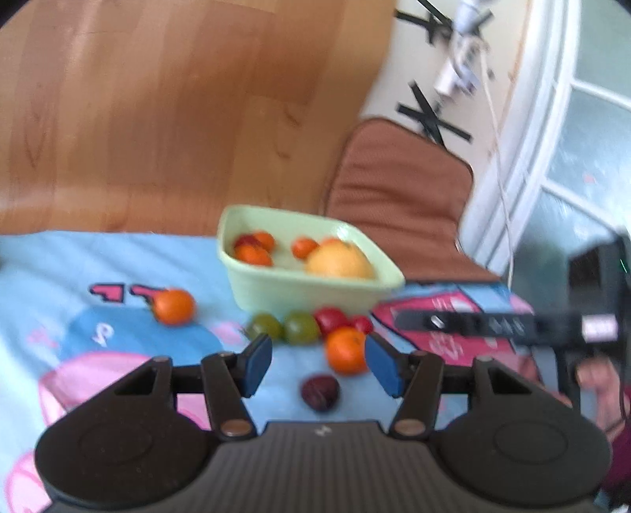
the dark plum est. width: 3cm.
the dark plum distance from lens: 18cm.
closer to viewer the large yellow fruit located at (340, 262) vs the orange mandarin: The orange mandarin.
